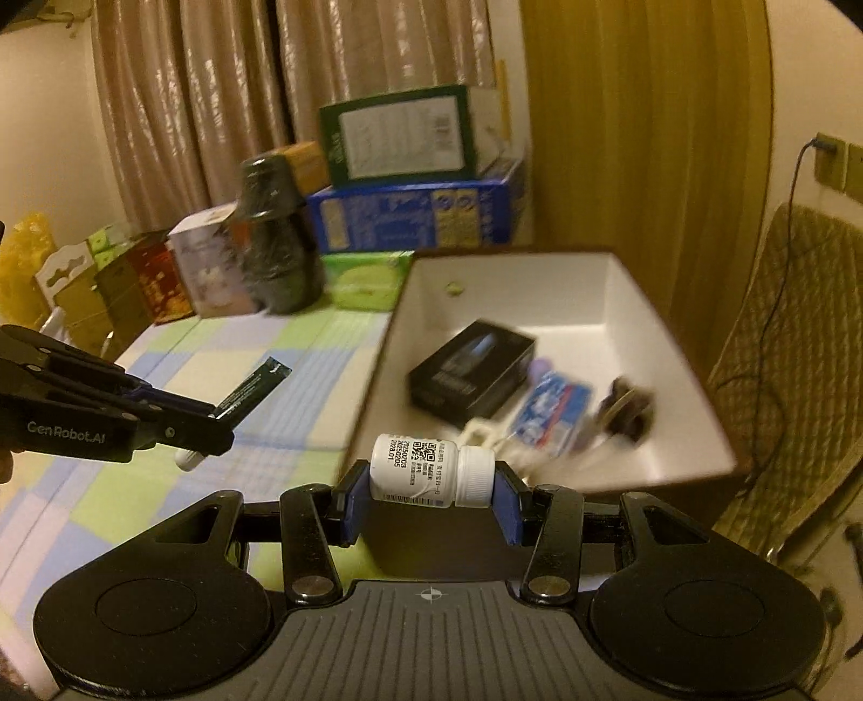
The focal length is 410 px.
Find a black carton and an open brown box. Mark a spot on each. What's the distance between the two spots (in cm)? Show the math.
Black carton: pixel (472, 369), depth ≈ 40.0 cm
Open brown box: pixel (621, 281), depth ≈ 42.0 cm
Difference across the image ≈ 20.5 cm
Depth difference = 42.0 - 40.0 = 2.0 cm
Straight-line distance = √(difference across the image² + depth difference²) = √(20.5² + 2.0²) = 20.6 cm
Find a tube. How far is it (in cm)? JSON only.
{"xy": [254, 387], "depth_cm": 21.1}
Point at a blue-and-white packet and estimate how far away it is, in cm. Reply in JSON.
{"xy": [549, 411], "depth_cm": 34.5}
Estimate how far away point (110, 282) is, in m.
1.026
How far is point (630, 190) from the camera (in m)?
0.606
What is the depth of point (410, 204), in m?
0.488
